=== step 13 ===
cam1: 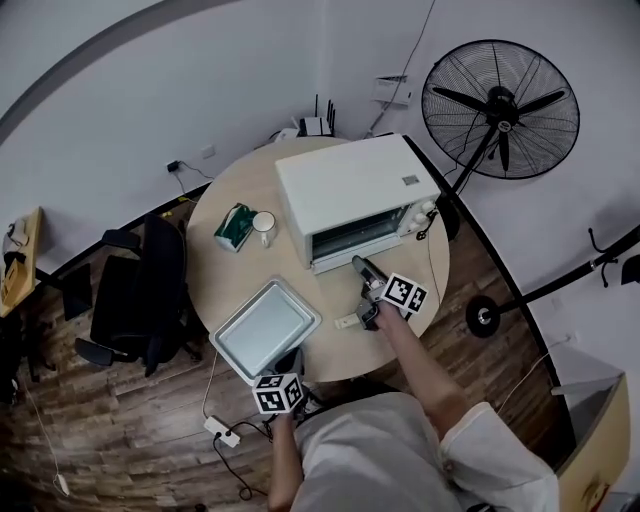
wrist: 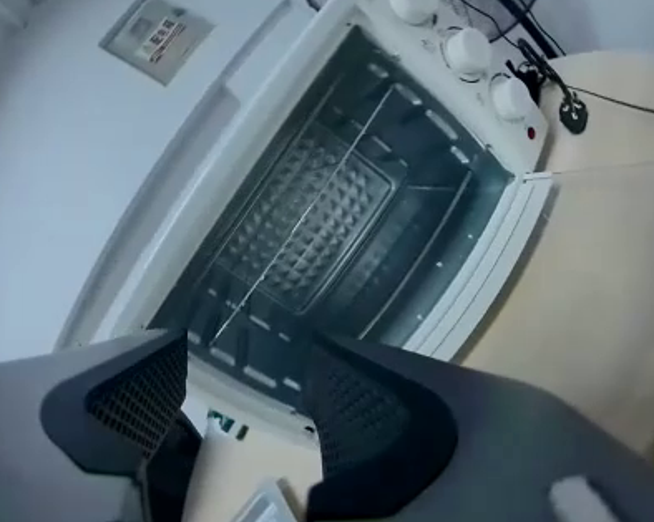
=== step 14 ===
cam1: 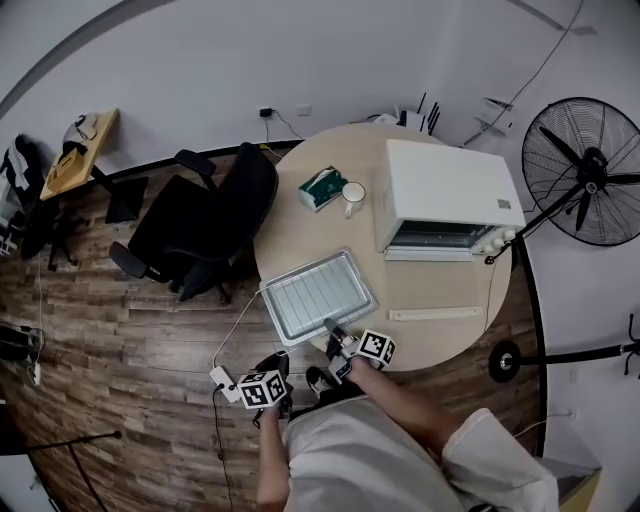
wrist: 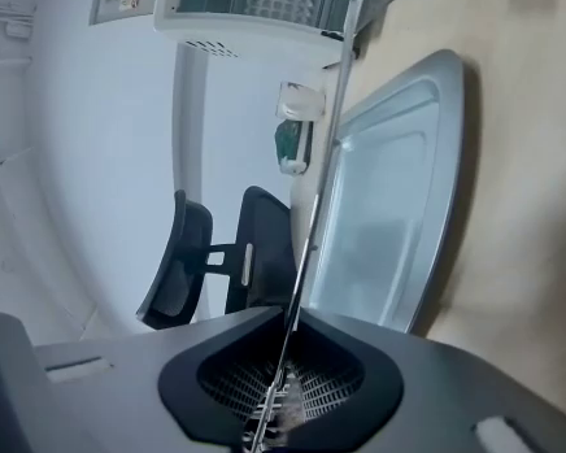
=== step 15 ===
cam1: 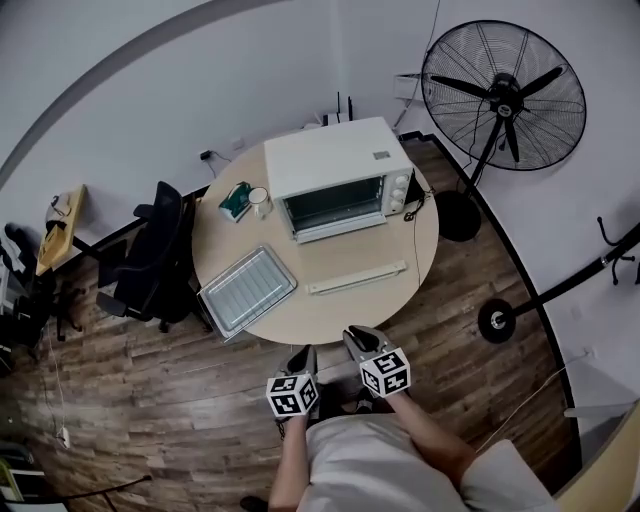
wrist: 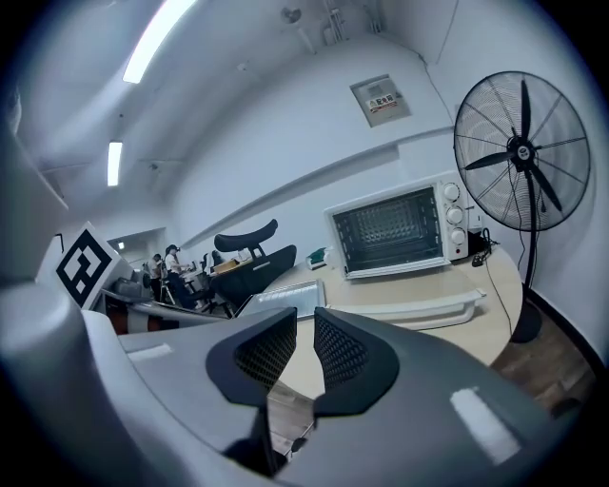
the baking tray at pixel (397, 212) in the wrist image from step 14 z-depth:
13.7 cm
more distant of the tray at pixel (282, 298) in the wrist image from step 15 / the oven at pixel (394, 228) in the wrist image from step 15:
the tray
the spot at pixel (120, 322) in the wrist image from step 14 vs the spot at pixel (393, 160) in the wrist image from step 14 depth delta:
228.5 cm
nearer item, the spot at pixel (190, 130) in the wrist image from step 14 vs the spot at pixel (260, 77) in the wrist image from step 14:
the spot at pixel (260, 77) in the wrist image from step 14
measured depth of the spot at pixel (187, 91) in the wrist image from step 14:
104.3 cm
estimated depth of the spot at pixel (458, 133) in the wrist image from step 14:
6.7 cm
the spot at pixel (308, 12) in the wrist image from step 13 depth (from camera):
98.3 cm
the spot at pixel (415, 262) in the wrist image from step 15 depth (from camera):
38.2 cm
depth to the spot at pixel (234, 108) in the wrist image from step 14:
112.4 cm
